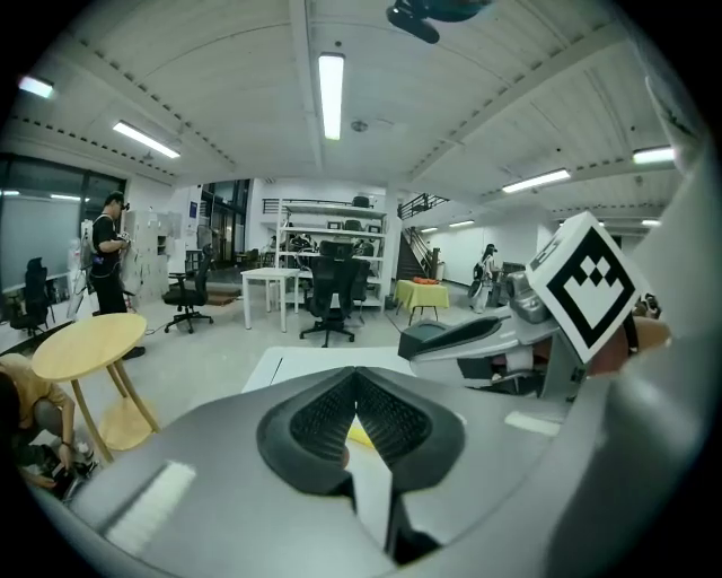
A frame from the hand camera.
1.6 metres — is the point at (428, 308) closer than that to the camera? No
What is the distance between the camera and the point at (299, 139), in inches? Approx. 86.6 inches
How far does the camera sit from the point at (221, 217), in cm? Approx. 468.7 centimetres
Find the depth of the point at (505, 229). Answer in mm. Approx. 3848 millimetres
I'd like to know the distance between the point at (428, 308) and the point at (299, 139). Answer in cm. Approx. 410.9 centimetres
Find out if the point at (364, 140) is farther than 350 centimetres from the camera No
